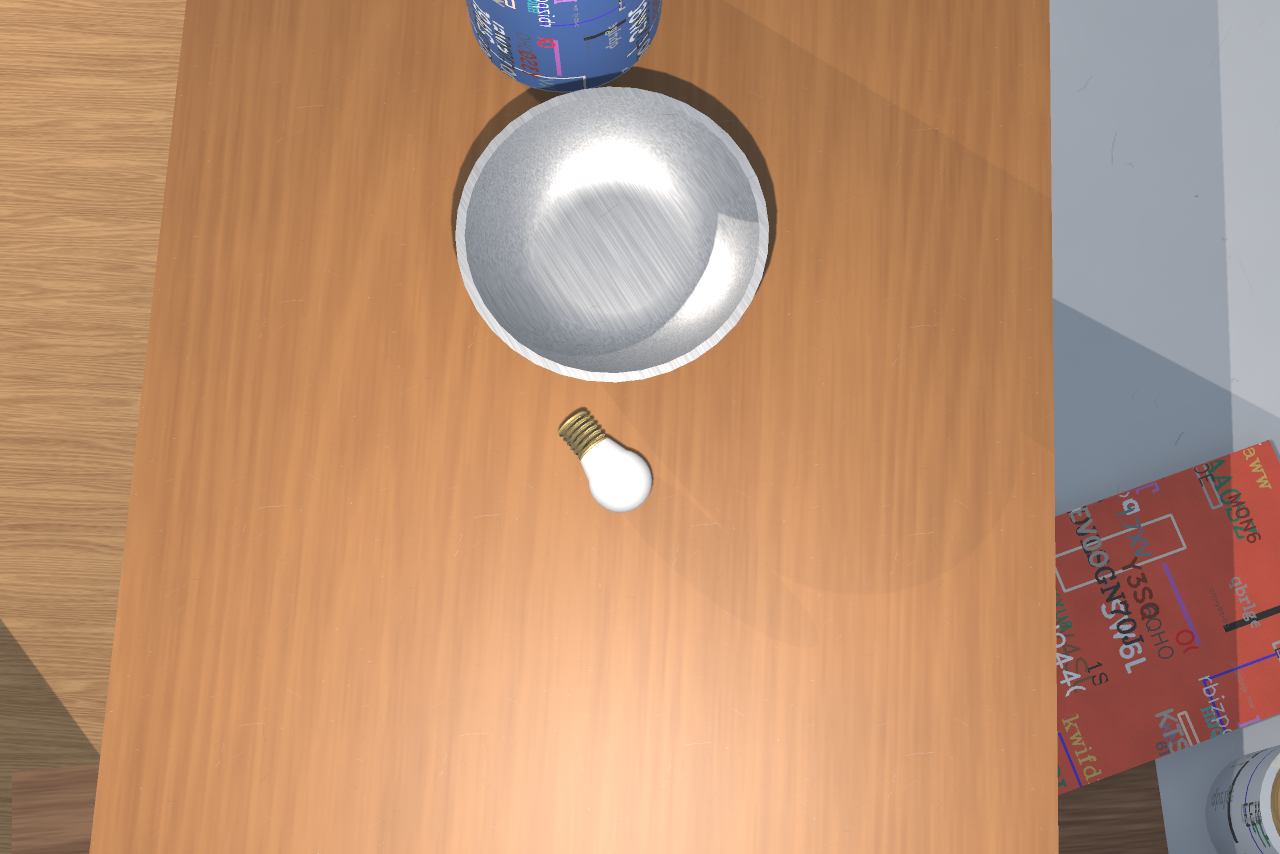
nearer item, the book at x=1167, y=615 vs the bowl at x=612, y=234: the bowl
which farther the surface at x=1200, y=549 or the bulb at x=607, y=465: the surface at x=1200, y=549
depth reading for the surface at x=657, y=271: 63 centimeters
nearer the camera, the surface at x=542, y=809 or the surface at x=1180, y=527: the surface at x=542, y=809
the surface at x=178, y=476 camera depth: 61 centimeters
camera depth of the surface at x=207, y=787: 59 centimeters
the surface at x=404, y=533 distance from lens: 61 centimeters
